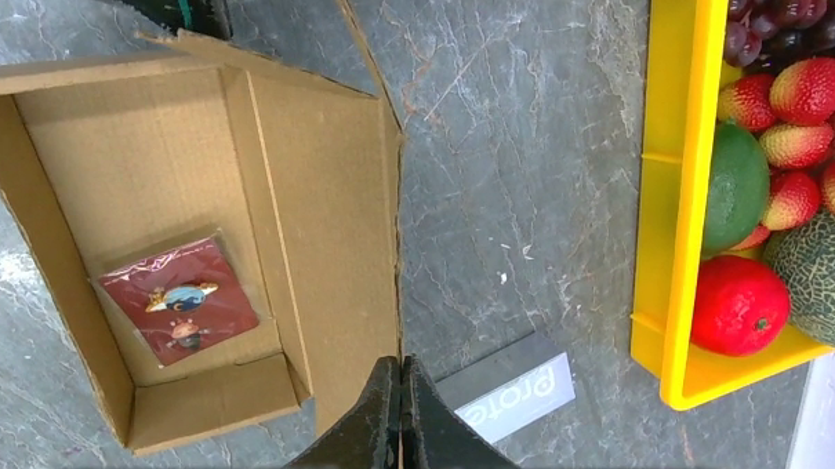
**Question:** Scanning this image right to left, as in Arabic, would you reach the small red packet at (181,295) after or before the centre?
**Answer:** After

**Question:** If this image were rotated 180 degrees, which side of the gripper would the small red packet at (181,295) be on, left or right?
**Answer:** Right

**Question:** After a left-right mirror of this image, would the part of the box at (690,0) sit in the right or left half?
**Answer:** Left

